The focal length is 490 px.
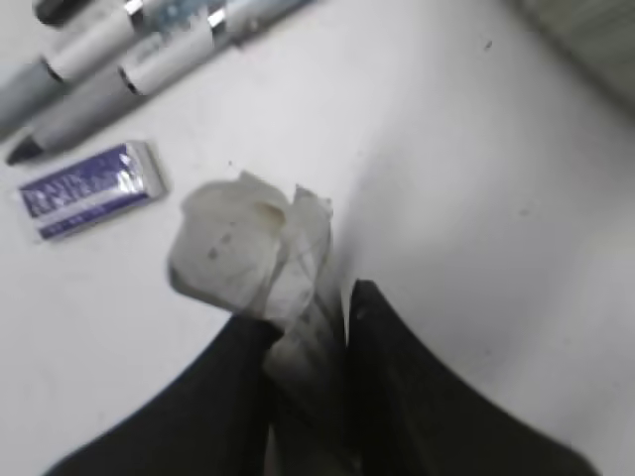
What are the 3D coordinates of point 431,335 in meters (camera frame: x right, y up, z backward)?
(0.039, -0.040, -0.169)

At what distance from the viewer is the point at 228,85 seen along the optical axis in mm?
158

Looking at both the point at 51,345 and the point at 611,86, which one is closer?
the point at 611,86

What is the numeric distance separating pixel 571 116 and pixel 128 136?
0.14 metres

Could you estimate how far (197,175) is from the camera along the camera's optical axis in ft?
0.54

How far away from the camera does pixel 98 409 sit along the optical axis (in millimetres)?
186

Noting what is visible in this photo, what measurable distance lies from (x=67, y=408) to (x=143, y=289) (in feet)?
0.19

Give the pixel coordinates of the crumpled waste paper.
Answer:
[243,253]

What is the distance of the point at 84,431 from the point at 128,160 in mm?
110

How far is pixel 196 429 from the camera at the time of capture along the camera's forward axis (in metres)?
0.06

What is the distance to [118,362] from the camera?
0.597ft

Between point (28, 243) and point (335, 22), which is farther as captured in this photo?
point (28, 243)

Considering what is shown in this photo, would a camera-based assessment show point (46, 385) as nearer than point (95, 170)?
No

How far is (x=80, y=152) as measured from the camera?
0.17m

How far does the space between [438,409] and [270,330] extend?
1.52 inches

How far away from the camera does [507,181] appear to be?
0.513ft

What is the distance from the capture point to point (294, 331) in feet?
0.32

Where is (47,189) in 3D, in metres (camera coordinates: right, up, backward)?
(-0.089, 0.009, -0.160)
